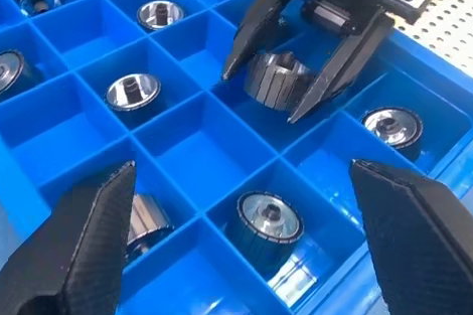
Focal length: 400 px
- Test: the metal rollers width greater than 1 centimeter?
- Yes
- At what distance from the camera does the metal rollers appear?
- Around 24.4 centimeters
